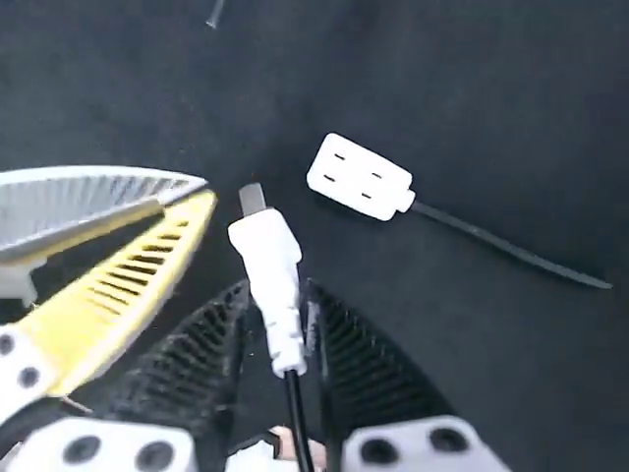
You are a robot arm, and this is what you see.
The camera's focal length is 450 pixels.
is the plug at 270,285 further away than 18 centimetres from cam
no

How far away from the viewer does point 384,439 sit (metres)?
0.075 metres

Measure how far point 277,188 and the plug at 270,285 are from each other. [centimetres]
11.9 centimetres

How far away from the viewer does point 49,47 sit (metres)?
0.231 metres

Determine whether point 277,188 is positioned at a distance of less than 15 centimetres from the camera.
no

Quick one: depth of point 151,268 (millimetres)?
130 millimetres

